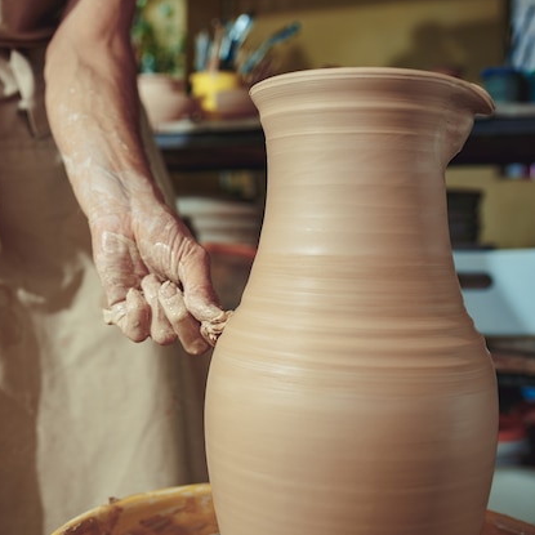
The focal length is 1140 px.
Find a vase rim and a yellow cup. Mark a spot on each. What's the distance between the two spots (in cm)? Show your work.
Vase rim: at (374, 74), depth ≈ 83.8 cm
Yellow cup: at (213, 87), depth ≈ 210.7 cm
Offset in the image plane ≈ 19.9 cm
Depth offset = 210.7 − 83.8 = 126.9 cm
Total distance = √(offset in the image plane² + depth offset²) = √(19.9² + 126.9²) = 128.5 cm
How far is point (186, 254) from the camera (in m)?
0.947
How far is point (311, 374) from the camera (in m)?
0.836
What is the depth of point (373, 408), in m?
0.823
